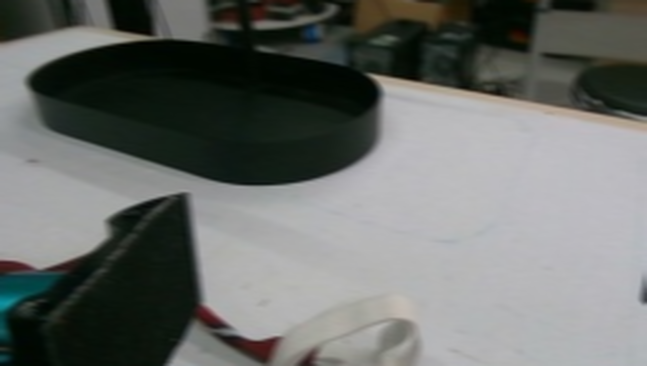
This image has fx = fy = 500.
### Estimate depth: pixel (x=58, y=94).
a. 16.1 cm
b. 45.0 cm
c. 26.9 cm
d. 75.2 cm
b.

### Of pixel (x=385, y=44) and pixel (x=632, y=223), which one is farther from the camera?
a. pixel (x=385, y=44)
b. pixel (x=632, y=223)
a.

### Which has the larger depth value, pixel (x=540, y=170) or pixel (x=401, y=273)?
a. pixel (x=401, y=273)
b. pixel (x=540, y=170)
b.

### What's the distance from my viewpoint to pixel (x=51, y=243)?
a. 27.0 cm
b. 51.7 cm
a.

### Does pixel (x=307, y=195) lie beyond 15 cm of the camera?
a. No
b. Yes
b.

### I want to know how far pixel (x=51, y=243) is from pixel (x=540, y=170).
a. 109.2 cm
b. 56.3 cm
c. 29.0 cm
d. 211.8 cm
c.

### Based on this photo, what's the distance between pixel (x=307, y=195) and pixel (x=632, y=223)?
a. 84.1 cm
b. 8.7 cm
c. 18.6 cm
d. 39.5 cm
c.

